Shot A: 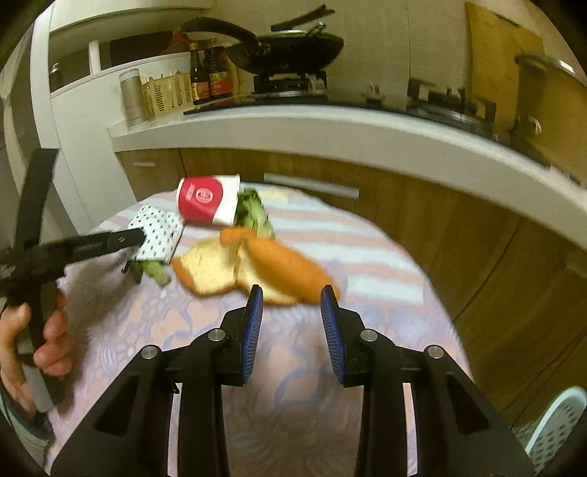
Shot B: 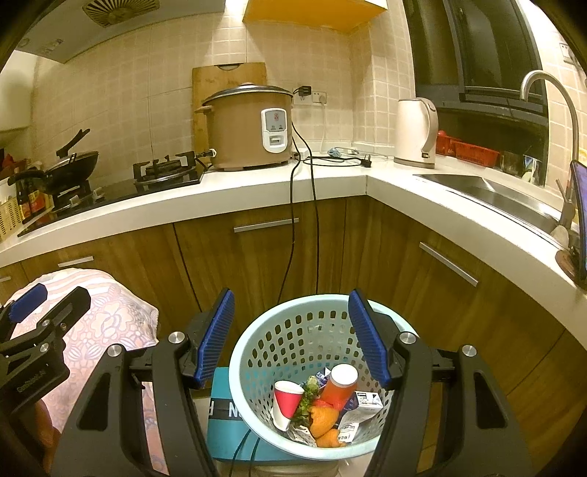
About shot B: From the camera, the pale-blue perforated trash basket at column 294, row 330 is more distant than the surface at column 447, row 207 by 0.08 m.
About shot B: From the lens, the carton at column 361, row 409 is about 0.29 m away.
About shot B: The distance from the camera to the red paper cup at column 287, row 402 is 0.31 m.
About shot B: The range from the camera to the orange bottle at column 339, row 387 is 0.35 m.
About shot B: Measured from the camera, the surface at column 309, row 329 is 0.39 m away.
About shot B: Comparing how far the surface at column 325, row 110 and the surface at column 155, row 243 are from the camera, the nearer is the surface at column 155, row 243.
